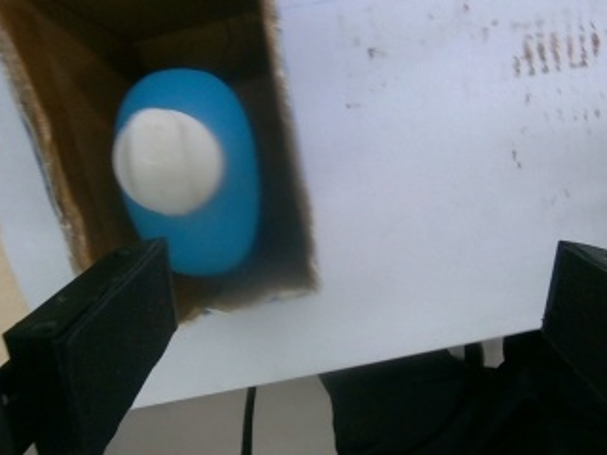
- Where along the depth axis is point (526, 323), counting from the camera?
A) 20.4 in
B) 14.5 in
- B)
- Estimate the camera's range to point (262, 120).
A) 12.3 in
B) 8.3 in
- A)
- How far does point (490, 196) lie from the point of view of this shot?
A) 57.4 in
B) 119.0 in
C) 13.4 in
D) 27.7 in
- C)
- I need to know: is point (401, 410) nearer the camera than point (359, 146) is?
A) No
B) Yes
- A)
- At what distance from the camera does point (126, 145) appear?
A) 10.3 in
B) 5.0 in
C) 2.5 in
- B)
